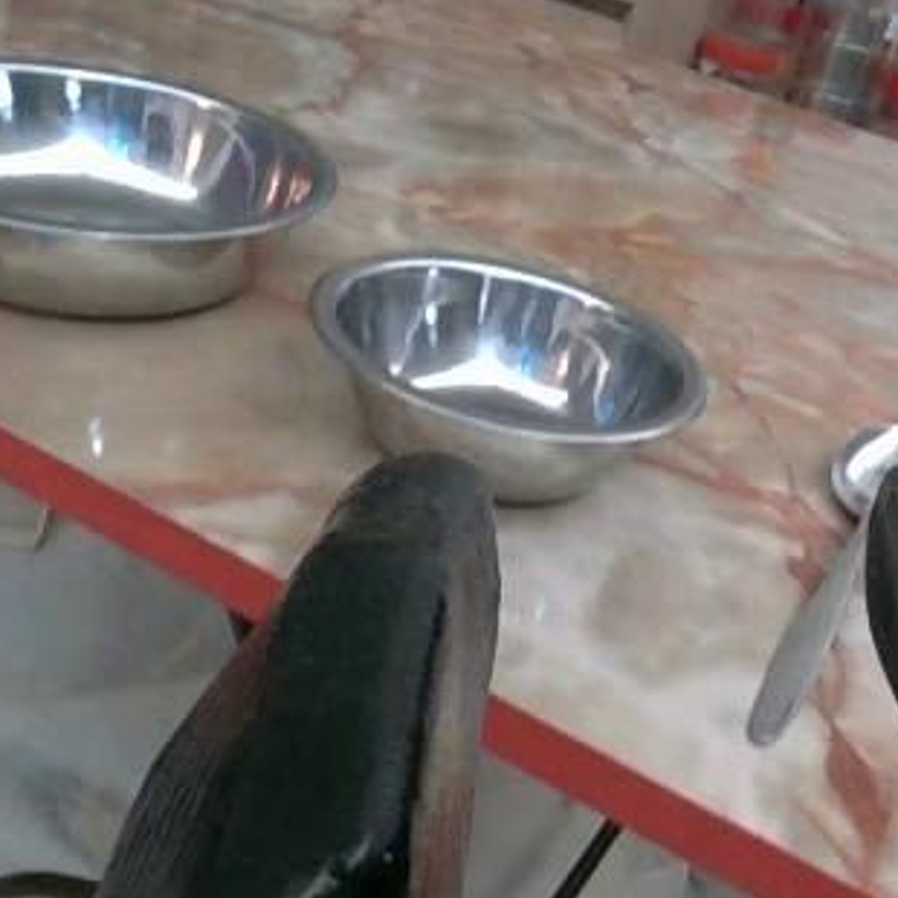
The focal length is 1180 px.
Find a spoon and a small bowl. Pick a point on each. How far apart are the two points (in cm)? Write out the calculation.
Spoon: at (821, 615), depth ≈ 33.1 cm
Small bowl: at (499, 363), depth ≈ 38.5 cm
Gap across the image ≈ 12.2 cm
Depth gap = 38.5 − 33.1 = 5.4 cm
Straight-line distance = √(gap across the image² + depth gap²) = √(12.2² + 5.4²) = 13.3 cm
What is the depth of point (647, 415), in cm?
35.2
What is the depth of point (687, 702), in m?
0.289
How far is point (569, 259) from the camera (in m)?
0.531
